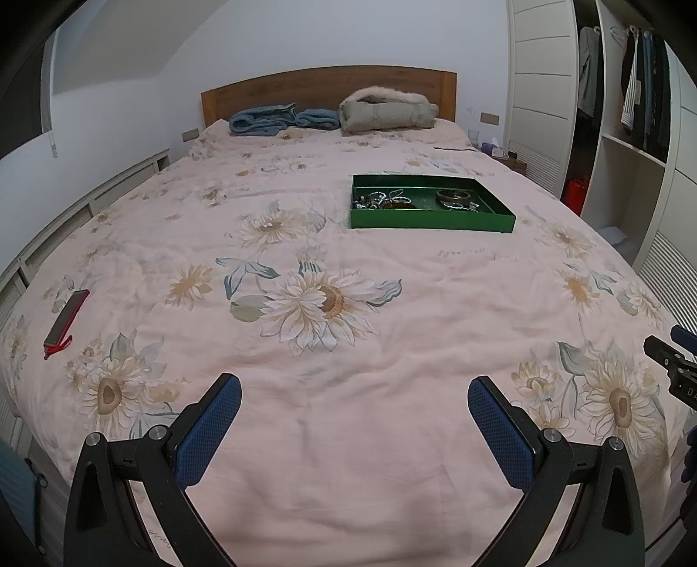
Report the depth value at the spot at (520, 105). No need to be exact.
Looks like 129 centimeters.
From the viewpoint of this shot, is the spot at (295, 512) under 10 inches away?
yep
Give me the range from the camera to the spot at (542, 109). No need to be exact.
I'd estimate 108 centimeters.
